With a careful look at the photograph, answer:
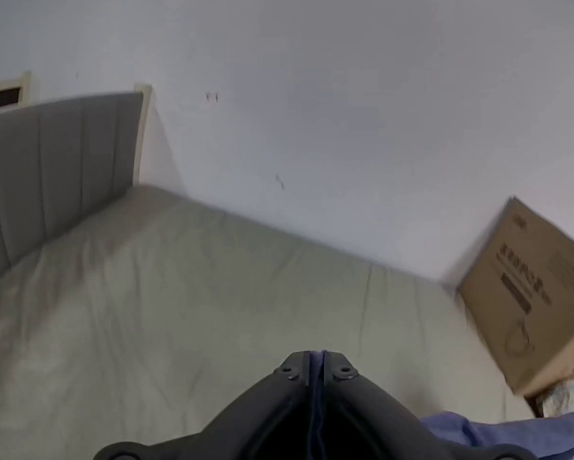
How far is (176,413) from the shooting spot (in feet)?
1.201

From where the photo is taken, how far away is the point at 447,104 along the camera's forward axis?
78.2cm

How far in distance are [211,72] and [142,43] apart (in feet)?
1.121

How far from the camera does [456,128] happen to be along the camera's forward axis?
0.813 meters

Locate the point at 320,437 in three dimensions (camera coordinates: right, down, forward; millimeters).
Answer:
(10, 76, 80)

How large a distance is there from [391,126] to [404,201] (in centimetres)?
29.3

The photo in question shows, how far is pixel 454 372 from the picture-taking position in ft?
1.988

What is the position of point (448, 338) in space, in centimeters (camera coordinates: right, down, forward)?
(52.9, 36.3, 74.0)

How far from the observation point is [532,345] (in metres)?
0.572

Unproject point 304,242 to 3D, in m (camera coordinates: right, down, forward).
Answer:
(0.066, 0.048, 1.015)

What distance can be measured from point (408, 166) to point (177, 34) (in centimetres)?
99.5

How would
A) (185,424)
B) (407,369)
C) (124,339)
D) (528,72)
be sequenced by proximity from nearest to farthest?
(185,424)
(124,339)
(407,369)
(528,72)

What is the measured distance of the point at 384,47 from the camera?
2.411ft

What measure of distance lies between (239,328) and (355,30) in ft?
3.131

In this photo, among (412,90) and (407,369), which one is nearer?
(407,369)

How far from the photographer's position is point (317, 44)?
2.512 feet

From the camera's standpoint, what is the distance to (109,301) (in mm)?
509

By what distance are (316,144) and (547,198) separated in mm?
1091

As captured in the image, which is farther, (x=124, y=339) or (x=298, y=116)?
(x=298, y=116)

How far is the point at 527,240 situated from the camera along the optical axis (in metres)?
0.742

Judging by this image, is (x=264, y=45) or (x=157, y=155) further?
(x=157, y=155)

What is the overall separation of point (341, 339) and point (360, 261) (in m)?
0.443

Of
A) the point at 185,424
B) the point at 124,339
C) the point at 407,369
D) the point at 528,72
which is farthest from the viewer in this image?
the point at 528,72
